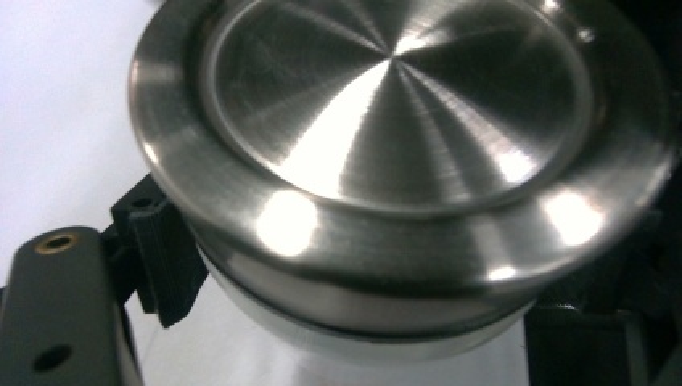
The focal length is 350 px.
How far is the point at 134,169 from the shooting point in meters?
0.231

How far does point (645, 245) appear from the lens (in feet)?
0.239

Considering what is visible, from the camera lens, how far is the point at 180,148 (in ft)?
0.210

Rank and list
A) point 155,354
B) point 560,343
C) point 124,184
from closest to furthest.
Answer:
point 155,354 → point 560,343 → point 124,184

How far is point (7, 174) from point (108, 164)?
59 millimetres

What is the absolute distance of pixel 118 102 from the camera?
0.258 meters

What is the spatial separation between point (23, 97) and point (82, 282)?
0.281 metres

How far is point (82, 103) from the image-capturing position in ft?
0.833

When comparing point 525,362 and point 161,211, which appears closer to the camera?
point 161,211

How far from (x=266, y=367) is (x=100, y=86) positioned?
24.0 cm

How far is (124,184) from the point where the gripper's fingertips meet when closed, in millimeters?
186

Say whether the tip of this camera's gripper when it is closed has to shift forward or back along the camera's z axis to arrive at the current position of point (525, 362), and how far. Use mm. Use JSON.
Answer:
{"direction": "forward", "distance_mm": 84}

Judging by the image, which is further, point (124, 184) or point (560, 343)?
point (124, 184)

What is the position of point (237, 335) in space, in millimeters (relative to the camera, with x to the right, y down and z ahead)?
(-56, 76, 187)

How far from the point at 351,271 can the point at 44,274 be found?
55 mm

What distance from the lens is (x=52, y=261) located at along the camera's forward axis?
0.210 feet

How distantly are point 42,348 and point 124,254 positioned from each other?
0.026 metres

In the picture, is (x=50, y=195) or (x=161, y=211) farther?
(x=50, y=195)

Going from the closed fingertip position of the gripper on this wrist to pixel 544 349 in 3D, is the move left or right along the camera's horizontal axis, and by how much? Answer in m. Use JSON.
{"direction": "right", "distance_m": 0.112}

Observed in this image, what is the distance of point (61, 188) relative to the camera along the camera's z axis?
0.720ft

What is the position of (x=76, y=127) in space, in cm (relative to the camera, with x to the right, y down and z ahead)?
(-18.6, -4.6, 24.3)

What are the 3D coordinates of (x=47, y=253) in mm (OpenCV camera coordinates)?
(-56, 11, 66)

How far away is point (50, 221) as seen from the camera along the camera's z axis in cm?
20.9

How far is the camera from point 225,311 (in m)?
0.193

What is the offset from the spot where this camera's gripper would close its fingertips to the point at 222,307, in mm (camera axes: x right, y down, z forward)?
(-70, 68, 85)

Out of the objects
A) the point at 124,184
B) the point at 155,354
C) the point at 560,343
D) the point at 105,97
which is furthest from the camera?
the point at 105,97

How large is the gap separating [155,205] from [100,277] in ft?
0.063
